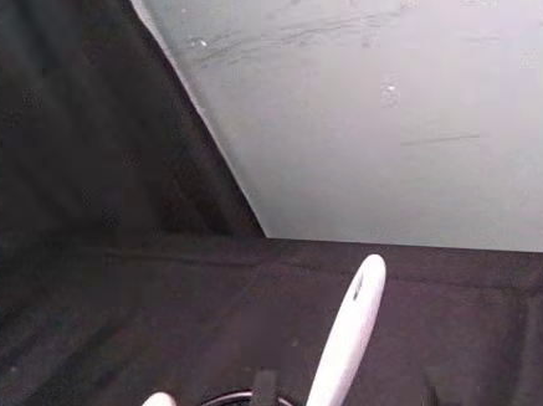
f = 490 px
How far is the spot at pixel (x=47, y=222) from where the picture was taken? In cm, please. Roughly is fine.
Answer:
94 cm
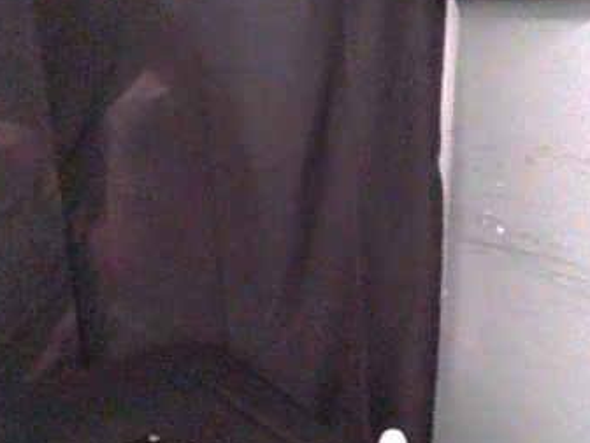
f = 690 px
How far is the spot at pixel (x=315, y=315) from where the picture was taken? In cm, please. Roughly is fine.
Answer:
100 cm
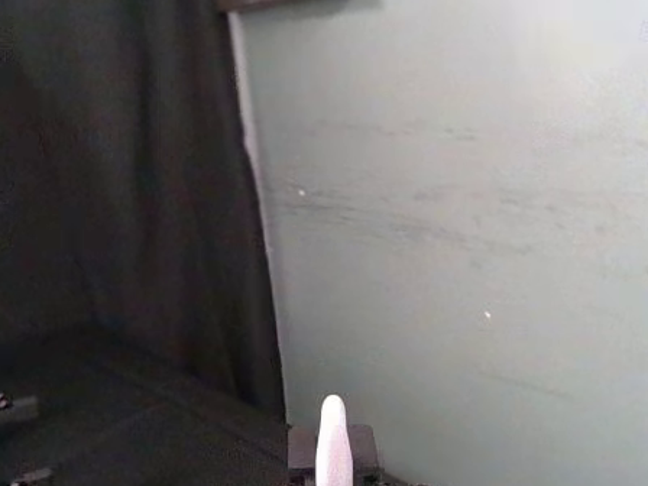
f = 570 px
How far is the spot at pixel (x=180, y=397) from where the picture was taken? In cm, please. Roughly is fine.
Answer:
71 cm
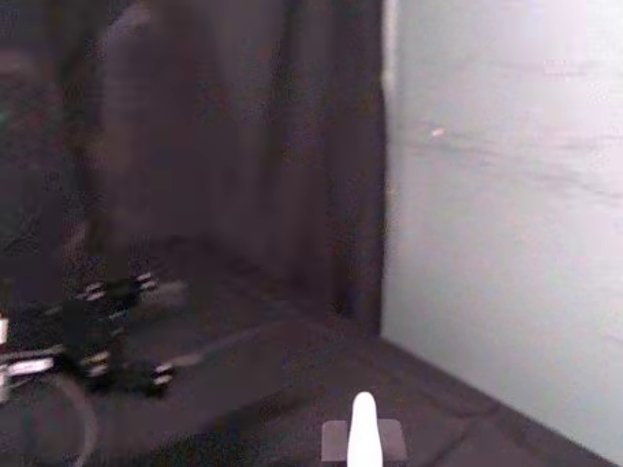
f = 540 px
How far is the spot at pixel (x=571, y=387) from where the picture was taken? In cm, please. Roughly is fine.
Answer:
77 cm
